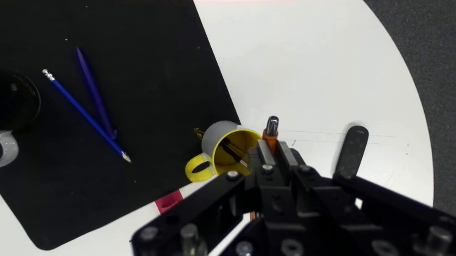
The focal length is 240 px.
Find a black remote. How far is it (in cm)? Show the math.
Position in the image: (353, 146)
Edge pixels: (341, 147), (363, 154)
Size in pixels = √((363 - 341)² + (154 - 147)²) = 23 px
Actual size ≈ 4.9 cm
Distance from the camera = focal length · actual size / size in pixels = 240 · 4.9 / 23 = 51.1 cm
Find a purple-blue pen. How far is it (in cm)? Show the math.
Position in the image: (111, 132)
Edge pixels: (77, 55), (114, 139)
Size in pixels = √((114 - 77)² + (139 - 55)²) = 92 px
Actual size ≈ 13.1 cm
Distance from the camera = focal length · actual size / size in pixels = 240 · 13.1 / 92 = 34.2 cm
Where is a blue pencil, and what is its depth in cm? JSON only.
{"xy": [116, 147], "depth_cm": 37.2}
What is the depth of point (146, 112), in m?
0.385
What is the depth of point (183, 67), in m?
0.390
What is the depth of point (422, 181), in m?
0.552
